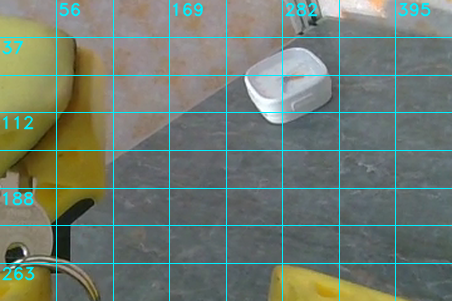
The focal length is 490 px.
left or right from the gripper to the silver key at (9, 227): left
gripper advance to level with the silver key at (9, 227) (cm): 1.2
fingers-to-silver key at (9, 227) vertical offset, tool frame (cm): 0.4 up
